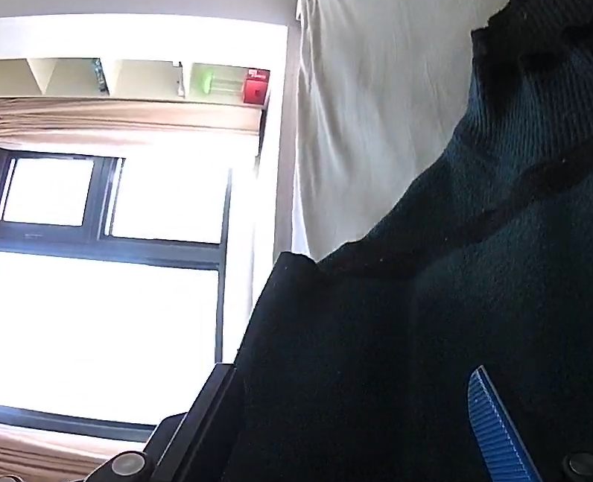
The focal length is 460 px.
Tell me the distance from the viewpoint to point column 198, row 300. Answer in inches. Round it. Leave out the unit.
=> 96
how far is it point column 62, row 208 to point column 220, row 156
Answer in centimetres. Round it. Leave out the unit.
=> 98
